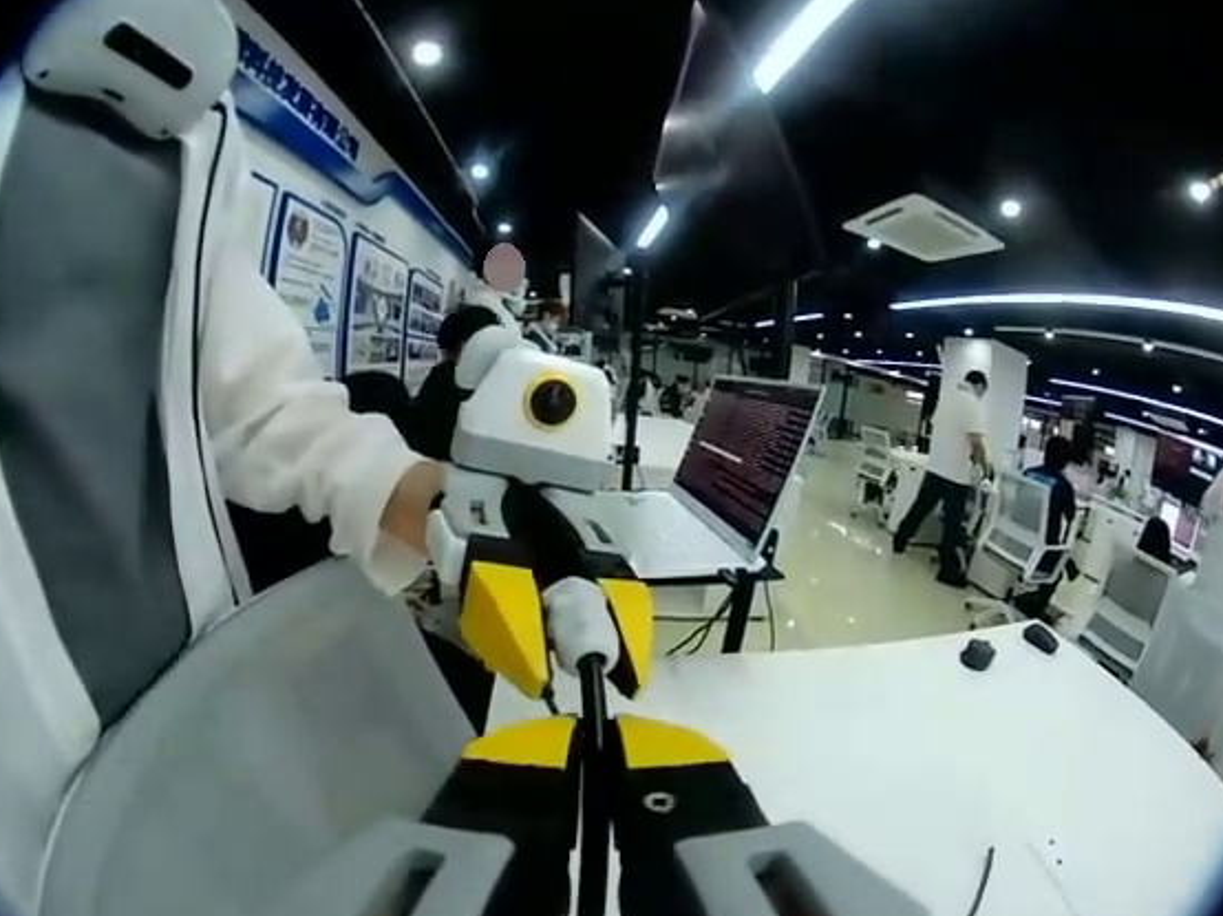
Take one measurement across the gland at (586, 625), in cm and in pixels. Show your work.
True size ≈ 2.0 cm
Endpoints: (547, 634), (612, 620)
Apparent size = √((612 − 547)² + (634 − 620)²) = 66 px
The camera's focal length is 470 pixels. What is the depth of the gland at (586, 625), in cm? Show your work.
Depth = focal length × true size ÷ apparent size = 470 × 2.0 ÷ 66 = 14.2 cm
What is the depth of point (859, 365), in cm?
501.8
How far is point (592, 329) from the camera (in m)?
1.432
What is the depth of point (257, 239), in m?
1.199
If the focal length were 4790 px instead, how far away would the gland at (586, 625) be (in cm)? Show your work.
Depth = focal length × true size ÷ apparent size = 4790 × 2.0 ÷ 66 = 145.2 cm
